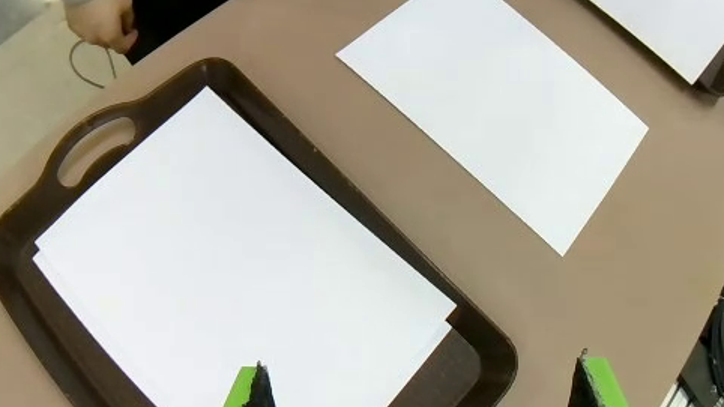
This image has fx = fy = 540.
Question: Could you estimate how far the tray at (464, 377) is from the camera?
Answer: 436 millimeters

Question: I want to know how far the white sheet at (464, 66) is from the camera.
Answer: 554 millimeters

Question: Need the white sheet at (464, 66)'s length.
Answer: 295 millimeters

